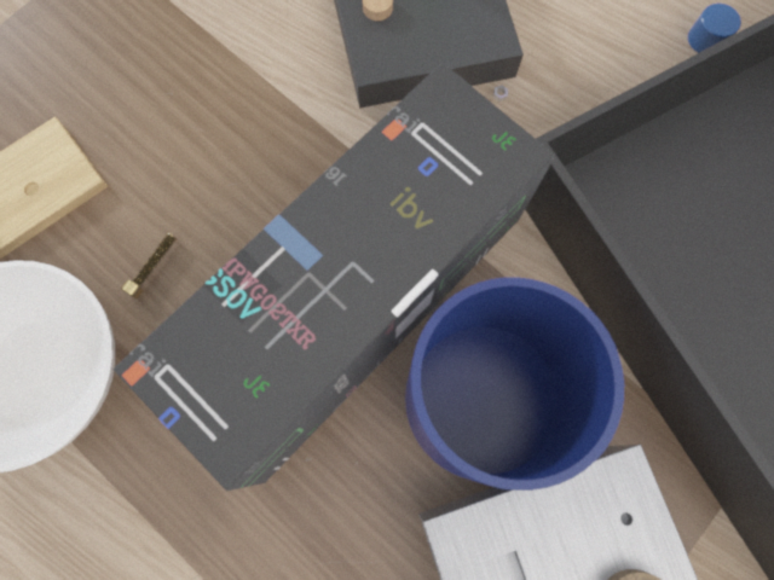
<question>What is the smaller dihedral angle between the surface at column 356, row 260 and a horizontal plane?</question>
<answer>0 deg</answer>
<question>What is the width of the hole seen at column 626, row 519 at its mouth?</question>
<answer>0.7 cm</answer>
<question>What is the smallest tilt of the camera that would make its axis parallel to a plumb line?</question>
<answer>15 deg</answer>
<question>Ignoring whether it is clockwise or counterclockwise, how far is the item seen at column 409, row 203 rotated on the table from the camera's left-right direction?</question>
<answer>46 deg</answer>
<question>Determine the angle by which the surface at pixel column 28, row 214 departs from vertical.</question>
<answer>90 deg</answer>
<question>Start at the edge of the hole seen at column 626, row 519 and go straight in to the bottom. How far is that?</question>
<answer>0.7 cm</answer>
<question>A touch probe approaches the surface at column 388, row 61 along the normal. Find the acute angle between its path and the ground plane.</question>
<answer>90 deg</answer>
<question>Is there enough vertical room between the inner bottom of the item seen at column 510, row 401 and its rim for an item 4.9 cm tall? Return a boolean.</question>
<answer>True</answer>
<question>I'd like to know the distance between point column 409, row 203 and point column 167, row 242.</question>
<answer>18.2 cm</answer>
